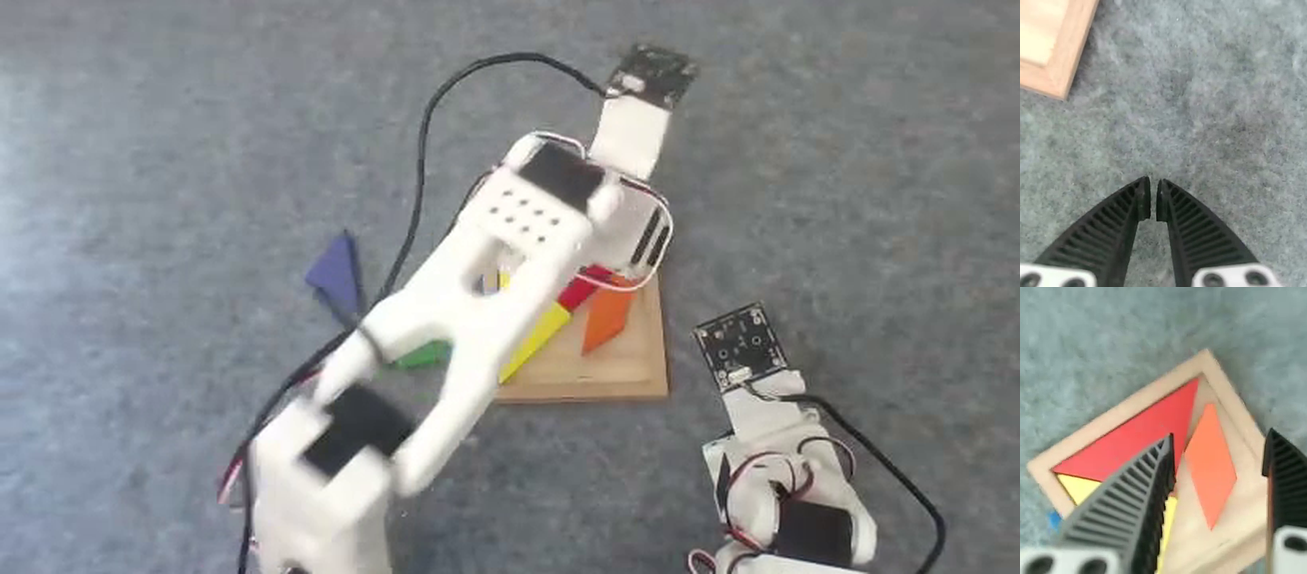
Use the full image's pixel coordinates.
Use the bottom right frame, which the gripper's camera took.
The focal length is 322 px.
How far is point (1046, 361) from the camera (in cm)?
16.6
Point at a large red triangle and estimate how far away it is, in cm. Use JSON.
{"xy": [1135, 436], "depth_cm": 16.4}
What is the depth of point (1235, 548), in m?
0.177
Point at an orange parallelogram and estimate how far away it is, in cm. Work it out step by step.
Location: (1211, 463)
Edge pixels: (1190, 472), (1232, 459)
Size in pixels = sqrt((1232 - 1190)**2 + (472 - 459)**2) = 44 px
Physical size ~ 2.3 cm
Distance = focal length * physical size / size in pixels = 322 * 2.3 / 44 = 16.8 cm
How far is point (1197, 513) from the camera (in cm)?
17.5
